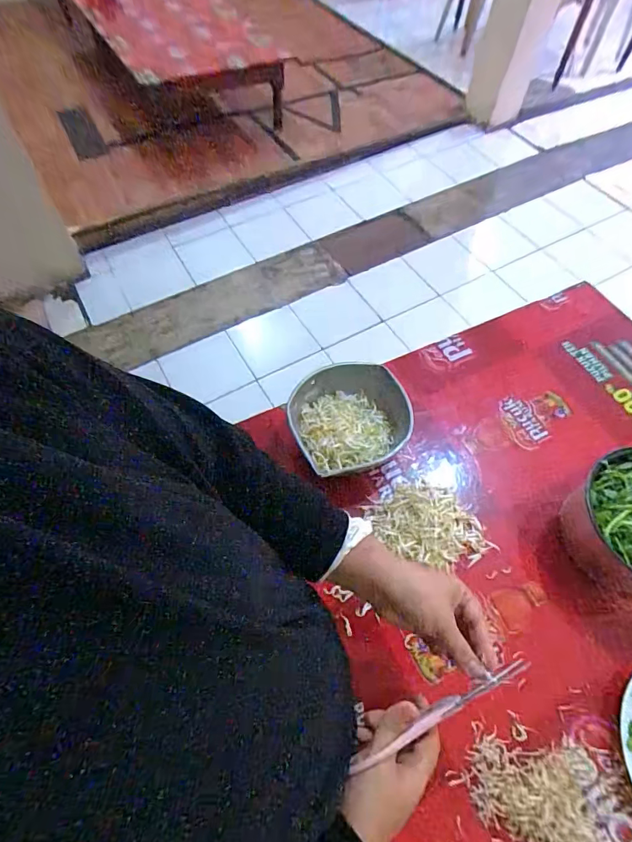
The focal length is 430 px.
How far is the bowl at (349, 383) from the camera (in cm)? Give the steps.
Endpoints: (287, 420), (413, 420)
Physical span: about 19.4 cm
Apparent span = 413 - 287 = 126 px
Depth = focal length * physical span / apparent span = 430 * 19.4 / 126 = 66.2 cm
